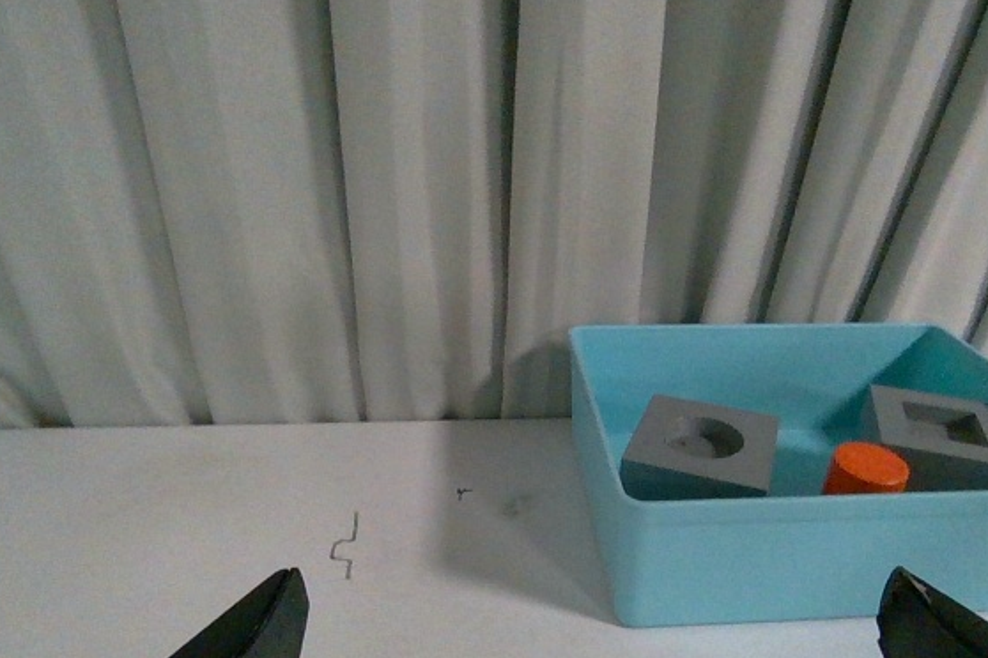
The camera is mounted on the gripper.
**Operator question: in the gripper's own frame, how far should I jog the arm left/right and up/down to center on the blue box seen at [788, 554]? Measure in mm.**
right: 146mm and down: 191mm

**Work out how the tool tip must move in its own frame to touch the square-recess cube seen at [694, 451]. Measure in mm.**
right: 110mm, down: 177mm and forward: 318mm

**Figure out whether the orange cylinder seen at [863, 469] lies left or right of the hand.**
right

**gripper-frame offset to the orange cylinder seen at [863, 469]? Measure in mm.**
right: 203mm, down: 166mm and forward: 280mm

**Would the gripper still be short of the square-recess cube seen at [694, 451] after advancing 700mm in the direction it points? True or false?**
false

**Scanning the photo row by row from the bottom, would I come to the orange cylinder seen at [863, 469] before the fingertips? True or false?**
false

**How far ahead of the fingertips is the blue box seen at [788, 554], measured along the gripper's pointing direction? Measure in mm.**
231mm

